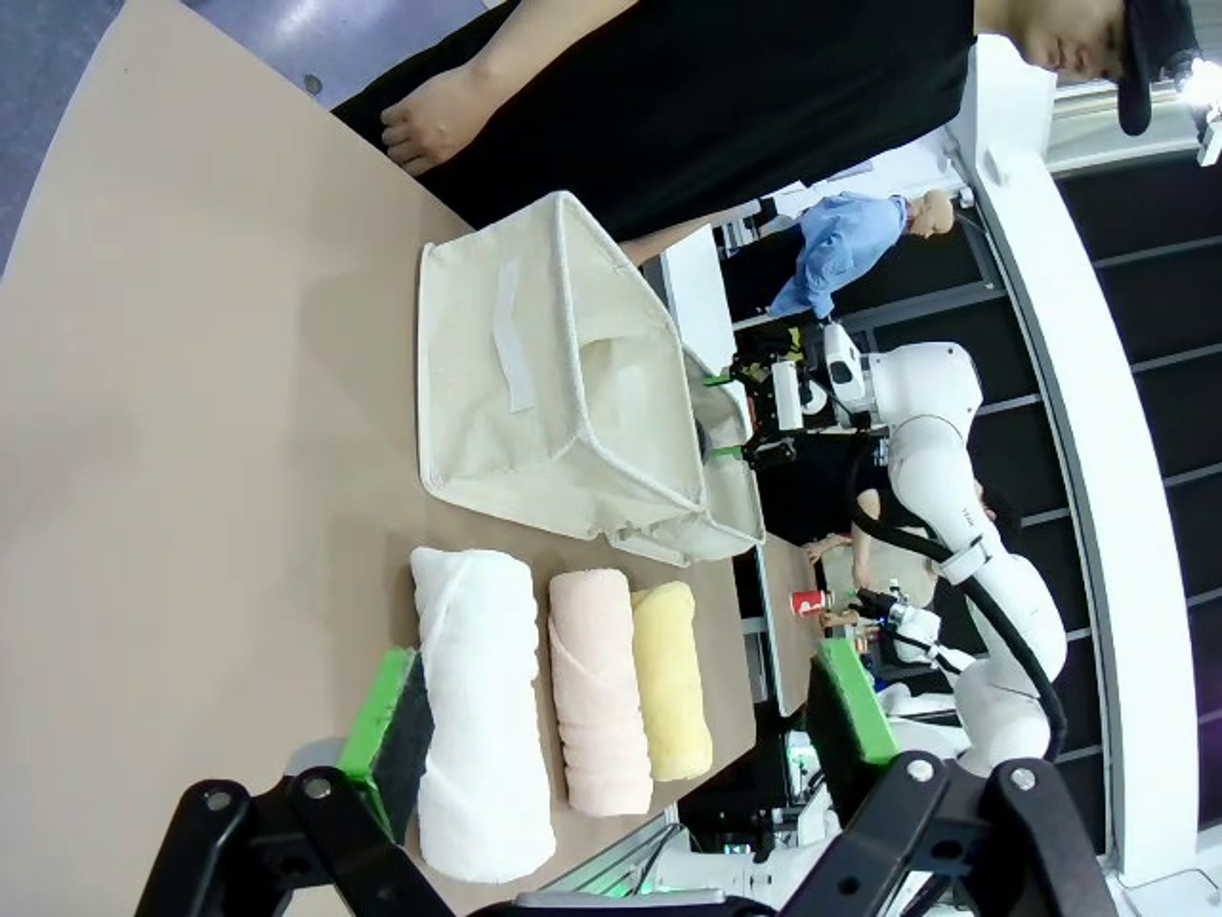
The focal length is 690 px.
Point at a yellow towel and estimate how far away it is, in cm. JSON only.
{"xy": [663, 640], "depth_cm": 70.7}
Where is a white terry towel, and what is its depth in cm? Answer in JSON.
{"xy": [485, 791], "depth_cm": 36.7}
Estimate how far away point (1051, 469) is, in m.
3.477
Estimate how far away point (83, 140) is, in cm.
25.5
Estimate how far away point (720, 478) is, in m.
0.987
